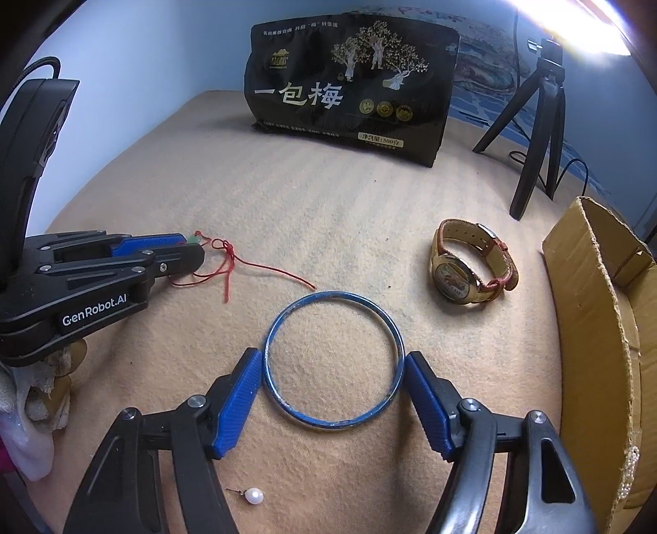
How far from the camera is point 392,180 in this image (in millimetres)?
204

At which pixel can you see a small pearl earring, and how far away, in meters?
(252, 496), 0.080 meters

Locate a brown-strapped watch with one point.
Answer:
(472, 266)

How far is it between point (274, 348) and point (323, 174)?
0.510ft

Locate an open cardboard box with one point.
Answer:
(591, 312)

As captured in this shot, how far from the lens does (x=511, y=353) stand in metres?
0.118

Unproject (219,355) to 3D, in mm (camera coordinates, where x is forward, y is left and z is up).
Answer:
(122, 59, -37)

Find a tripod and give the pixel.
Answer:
(537,135)

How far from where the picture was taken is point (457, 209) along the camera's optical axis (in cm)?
18.6

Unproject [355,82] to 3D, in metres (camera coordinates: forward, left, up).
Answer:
(0.191, -0.025, 0.202)

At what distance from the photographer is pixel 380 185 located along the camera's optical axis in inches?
7.82

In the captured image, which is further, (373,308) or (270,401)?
(373,308)

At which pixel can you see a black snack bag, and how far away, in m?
(352, 81), 0.192 m

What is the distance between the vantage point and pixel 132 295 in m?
0.084

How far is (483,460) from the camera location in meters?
0.045

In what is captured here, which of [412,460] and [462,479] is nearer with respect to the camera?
[462,479]

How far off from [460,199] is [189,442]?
0.241m

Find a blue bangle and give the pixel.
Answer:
[332, 359]

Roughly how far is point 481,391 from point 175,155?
0.391m

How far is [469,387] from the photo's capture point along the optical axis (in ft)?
0.360

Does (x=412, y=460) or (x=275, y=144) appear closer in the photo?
(x=412, y=460)

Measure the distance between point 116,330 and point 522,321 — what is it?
27.4cm

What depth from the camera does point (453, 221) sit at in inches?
5.98
